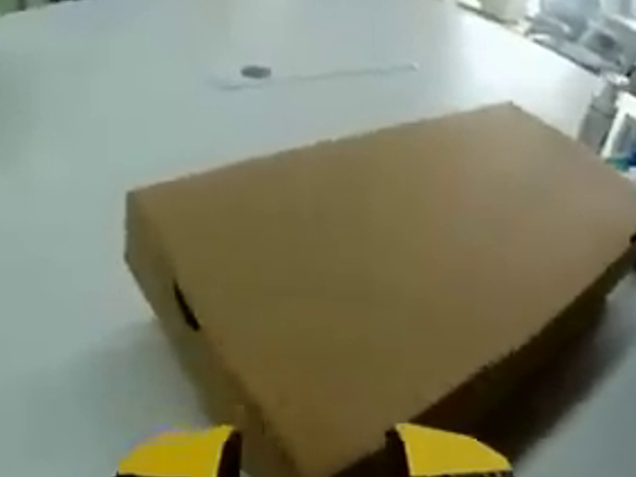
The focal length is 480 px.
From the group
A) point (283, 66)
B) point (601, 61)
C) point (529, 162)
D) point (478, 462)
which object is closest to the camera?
point (478, 462)

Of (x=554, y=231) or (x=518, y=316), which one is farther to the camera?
(x=554, y=231)

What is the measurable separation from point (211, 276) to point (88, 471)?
0.12 meters

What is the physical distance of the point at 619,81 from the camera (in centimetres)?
38.6

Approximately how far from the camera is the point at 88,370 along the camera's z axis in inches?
9.05

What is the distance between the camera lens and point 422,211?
22.7cm

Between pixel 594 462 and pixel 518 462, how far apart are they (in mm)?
51

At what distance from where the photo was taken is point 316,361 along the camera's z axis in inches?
6.30

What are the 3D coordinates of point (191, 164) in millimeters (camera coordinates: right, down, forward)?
(-108, -63, 390)

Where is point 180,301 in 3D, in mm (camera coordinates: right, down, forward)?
(-54, 25, 180)

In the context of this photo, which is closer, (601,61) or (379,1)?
(379,1)

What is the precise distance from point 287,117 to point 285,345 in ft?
1.16

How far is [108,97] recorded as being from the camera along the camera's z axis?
48.0 centimetres

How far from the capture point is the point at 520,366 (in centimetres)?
19.8

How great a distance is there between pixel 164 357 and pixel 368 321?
12.9 centimetres

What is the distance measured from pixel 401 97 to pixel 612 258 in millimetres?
383

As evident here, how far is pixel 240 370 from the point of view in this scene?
6.02 inches

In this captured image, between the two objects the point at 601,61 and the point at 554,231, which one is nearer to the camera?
the point at 554,231

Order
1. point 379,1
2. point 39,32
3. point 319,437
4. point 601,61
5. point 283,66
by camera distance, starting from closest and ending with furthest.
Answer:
point 319,437 → point 283,66 → point 39,32 → point 379,1 → point 601,61

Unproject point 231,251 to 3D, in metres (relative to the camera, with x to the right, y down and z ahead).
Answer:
(-0.034, 0.005, 0.186)

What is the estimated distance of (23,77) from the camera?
51.7 cm

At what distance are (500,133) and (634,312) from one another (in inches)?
7.05

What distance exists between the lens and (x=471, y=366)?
0.17m
